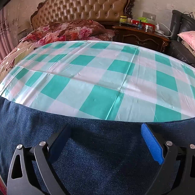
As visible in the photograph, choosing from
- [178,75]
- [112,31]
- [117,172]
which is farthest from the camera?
[112,31]

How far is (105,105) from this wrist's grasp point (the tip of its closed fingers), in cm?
3.2

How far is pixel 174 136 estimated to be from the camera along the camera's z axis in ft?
0.269

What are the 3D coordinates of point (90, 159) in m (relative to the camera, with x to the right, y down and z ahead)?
(-0.010, 0.070, 0.087)

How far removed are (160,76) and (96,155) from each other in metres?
0.210

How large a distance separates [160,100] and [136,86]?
0.173 feet

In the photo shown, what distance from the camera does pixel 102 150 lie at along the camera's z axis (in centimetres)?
9.2

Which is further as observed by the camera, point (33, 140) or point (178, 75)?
point (178, 75)

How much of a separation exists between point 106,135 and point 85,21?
1237 mm

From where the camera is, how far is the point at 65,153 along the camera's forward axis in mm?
95

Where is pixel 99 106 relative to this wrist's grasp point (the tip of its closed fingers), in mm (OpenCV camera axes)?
(-12, -25, 18)

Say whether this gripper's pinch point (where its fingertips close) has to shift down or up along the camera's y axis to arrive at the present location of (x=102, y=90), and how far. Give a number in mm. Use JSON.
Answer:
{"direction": "up", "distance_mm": 52}

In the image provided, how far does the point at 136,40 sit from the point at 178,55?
1.498 ft

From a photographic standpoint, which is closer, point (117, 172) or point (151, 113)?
point (117, 172)

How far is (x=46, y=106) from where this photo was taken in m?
0.157

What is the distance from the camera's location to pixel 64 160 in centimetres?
8.9

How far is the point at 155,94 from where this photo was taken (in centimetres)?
14.7

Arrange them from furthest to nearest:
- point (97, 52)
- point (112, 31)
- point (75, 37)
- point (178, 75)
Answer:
point (112, 31), point (75, 37), point (97, 52), point (178, 75)

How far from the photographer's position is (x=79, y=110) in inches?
5.69

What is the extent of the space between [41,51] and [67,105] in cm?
43.0

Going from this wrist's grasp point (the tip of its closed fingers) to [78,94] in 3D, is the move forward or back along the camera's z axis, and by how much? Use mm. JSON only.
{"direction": "forward", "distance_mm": 37}

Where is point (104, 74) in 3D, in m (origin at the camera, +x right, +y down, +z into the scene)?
(0.015, -0.049, 0.194)

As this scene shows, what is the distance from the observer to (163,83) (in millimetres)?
164

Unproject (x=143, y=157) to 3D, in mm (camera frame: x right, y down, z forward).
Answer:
(51, 69, 80)

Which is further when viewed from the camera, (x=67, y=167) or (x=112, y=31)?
(x=112, y=31)

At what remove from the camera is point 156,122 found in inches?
4.03

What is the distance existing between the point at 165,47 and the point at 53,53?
3.127 ft
